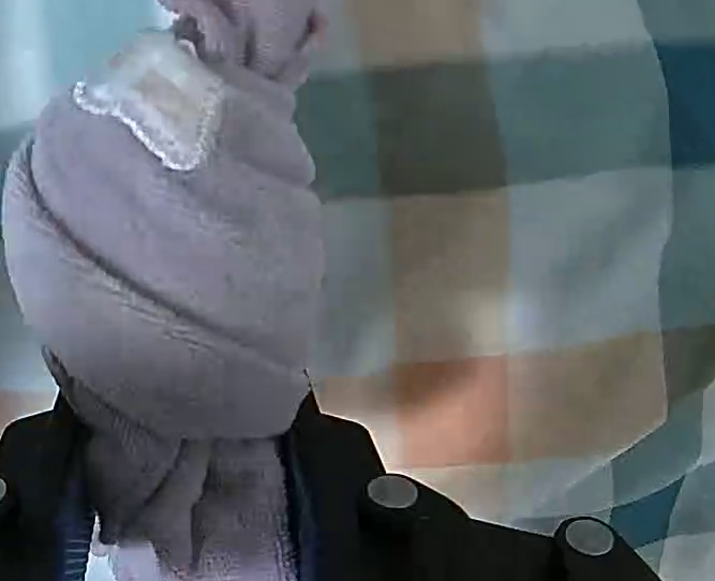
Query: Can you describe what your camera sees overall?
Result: A bundled, greyish-lilac knit item is at the left of the view, just above the black parts of my gripper. Behind it is a checked fabric in teal, white, tan and orange tones.
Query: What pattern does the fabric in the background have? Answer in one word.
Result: Checked
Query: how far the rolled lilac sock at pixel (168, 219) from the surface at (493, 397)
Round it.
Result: about 4 inches
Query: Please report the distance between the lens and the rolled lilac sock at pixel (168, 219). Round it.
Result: about 3 inches
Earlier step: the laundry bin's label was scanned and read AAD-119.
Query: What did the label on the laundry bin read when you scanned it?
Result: It read AAD-119.
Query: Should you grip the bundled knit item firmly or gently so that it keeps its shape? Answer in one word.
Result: Gently
